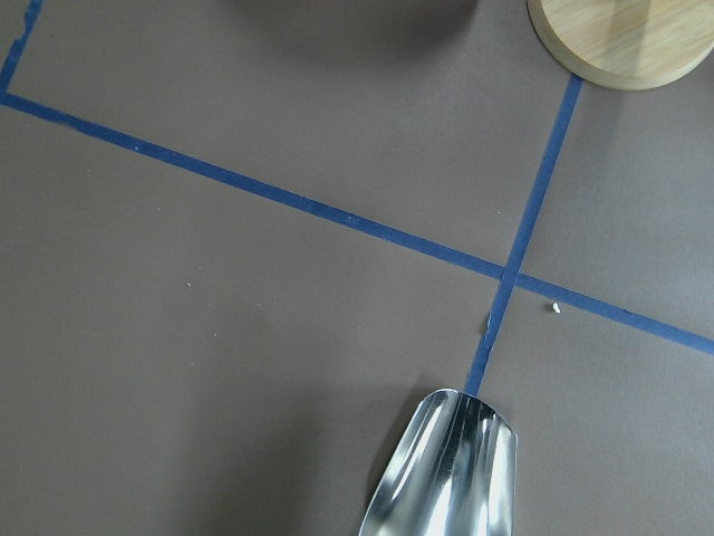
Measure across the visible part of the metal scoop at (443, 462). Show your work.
Real size ≈ 8.7 cm
Edges: (389, 462), (514, 462)
Size in pixels = 514 - 389 = 125 px
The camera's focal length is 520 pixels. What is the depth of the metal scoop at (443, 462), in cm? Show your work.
Depth = focal length * real size / size in pixels = 520 * 8.7 / 125 = 36.2 cm
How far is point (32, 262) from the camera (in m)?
0.369
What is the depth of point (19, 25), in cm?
38.4
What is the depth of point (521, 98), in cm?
38.3
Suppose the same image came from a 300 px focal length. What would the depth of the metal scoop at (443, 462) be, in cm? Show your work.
Depth = focal length * real size / size in pixels = 300 * 8.7 / 125 = 20.9 cm
